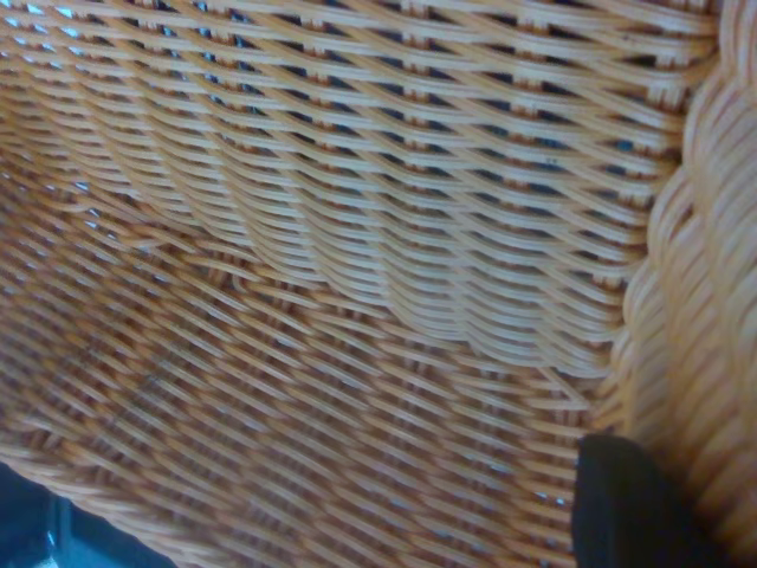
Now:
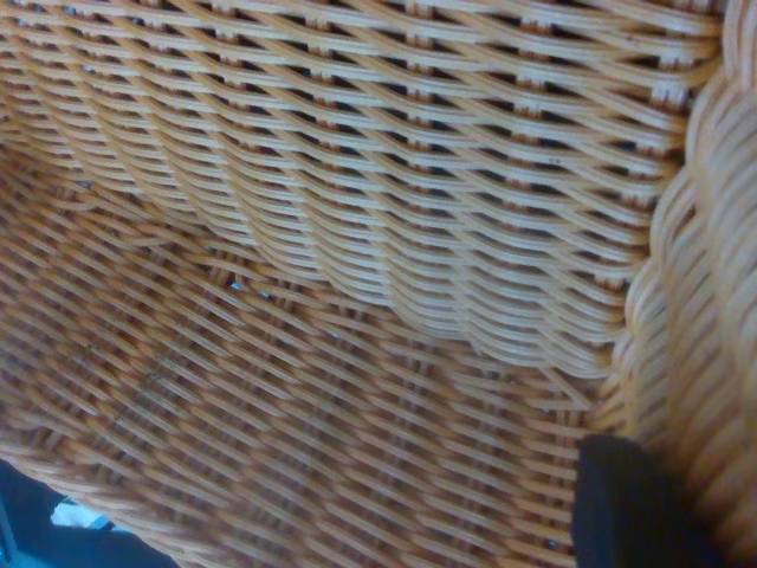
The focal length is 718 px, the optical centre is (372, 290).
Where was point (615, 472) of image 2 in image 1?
on the gripper
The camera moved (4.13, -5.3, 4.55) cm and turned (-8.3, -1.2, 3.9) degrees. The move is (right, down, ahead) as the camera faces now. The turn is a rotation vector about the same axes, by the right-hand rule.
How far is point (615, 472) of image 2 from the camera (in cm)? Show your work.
In image 1: it moves with the camera, so can't triangulate
Depth ≈ 10.7 cm
